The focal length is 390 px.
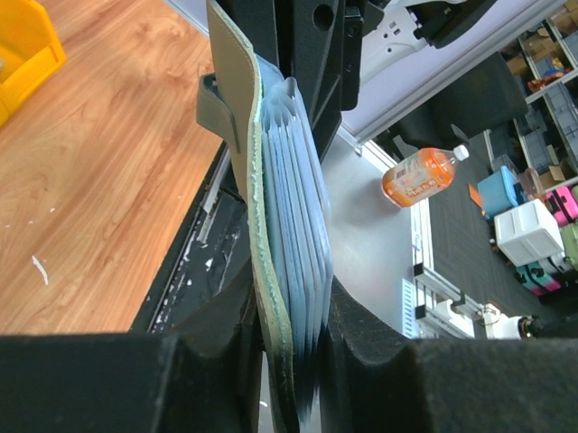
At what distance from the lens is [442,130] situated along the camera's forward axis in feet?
8.071

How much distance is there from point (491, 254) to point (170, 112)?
3.811 metres

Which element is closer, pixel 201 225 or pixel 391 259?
pixel 201 225

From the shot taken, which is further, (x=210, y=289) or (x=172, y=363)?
(x=210, y=289)

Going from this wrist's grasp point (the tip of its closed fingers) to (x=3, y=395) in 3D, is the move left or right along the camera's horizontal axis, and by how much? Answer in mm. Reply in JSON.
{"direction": "left", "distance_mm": 25}

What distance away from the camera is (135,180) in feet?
1.723

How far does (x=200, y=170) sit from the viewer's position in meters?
0.606

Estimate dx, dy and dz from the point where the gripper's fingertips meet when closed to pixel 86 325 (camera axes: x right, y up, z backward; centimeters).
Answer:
(-21.6, -9.5, -26.2)

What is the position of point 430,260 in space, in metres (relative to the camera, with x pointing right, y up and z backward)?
(0.351, -0.109, -0.961)

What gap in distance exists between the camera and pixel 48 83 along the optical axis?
0.503m

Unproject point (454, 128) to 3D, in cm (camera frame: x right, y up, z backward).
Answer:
(98.9, 52.5, -230.6)

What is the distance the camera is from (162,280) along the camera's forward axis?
0.489 m

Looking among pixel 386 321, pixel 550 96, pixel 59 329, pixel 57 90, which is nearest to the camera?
pixel 59 329

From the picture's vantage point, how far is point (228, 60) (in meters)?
0.134

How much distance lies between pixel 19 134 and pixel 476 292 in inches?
130.38

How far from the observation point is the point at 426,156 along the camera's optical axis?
0.870 m

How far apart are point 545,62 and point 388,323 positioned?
5681mm

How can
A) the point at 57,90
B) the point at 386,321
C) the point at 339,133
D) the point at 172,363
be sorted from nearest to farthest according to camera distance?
the point at 172,363 < the point at 57,90 < the point at 386,321 < the point at 339,133

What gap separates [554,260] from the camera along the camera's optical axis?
370.6cm

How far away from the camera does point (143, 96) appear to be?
1.957 feet

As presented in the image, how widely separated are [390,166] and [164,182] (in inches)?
26.50

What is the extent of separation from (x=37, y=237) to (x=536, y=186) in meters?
4.813

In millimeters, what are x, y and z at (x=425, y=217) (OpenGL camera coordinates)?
(372, -4, -1053)

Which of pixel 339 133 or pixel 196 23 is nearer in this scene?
pixel 196 23

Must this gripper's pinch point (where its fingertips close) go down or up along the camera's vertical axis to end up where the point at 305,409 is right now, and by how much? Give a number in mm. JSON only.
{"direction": "down", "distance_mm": 31}

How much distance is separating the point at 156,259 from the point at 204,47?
0.451m

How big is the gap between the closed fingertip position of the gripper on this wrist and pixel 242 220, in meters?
0.475
